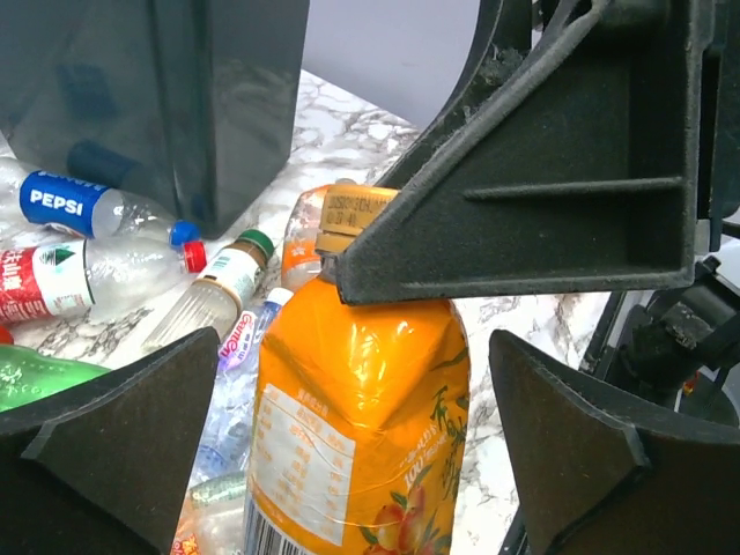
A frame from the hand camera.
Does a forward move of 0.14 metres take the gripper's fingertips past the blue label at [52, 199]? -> Nope
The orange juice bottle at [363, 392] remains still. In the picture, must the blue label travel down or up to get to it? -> down
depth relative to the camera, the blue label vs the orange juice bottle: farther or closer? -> farther
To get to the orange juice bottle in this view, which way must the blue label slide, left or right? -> right
